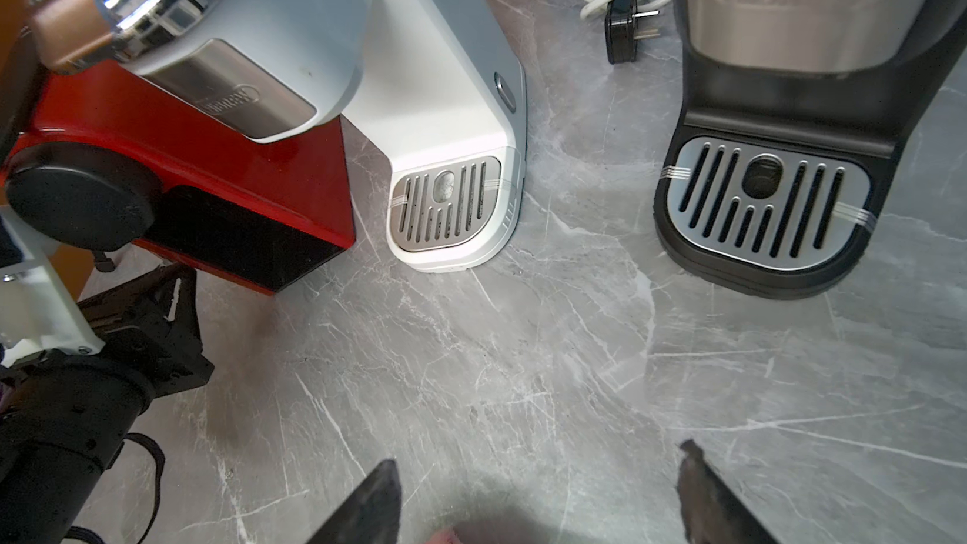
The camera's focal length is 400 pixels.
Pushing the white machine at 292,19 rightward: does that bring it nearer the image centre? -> yes
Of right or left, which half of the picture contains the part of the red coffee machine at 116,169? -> left
